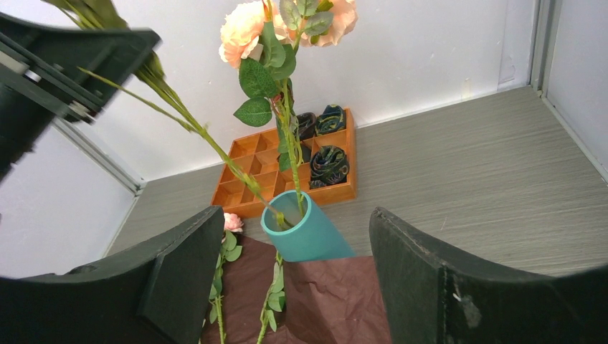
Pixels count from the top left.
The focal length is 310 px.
Input: Tell me the distance between the vase at pixel (313,241) and the black ribbon at pixel (330,168). Answer in centimeters.
Output: 25.9
Input: Is the black ribbon at pixel (330,168)'s width under 10 cm? (yes/no)
Output: Yes.
Input: The vase at pixel (313,241) and the black ribbon at pixel (330,168): which one is nearer to the camera?
Output: vase
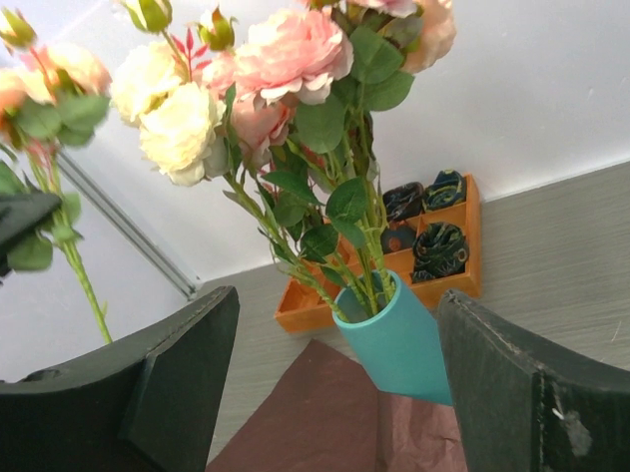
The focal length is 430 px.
Input: Tell me the distance between the vase at pixel (393,339) and the black ribbon at pixel (440,246). Answer in centimeters.
Output: 27.1
Input: The vase at pixel (393,339) and the black ribbon at pixel (440,246): which one is nearer to the camera?
Output: vase
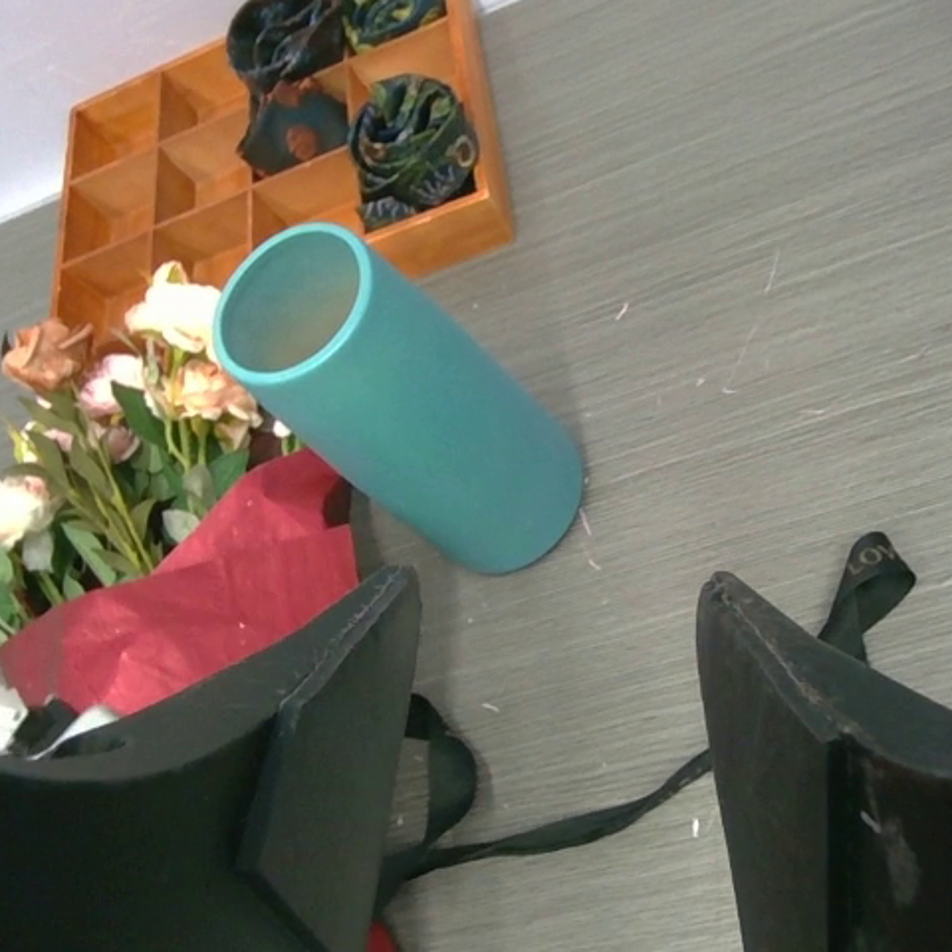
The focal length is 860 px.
Input: Tell me the distance between the vase at pixel (354,357) and the dark red paper at pixel (260,570). Answer in centimeters.
Output: 19.7
Input: The dark red paper at pixel (260,570) and the vase at pixel (354,357): which one is nearer to the camera?
Output: vase
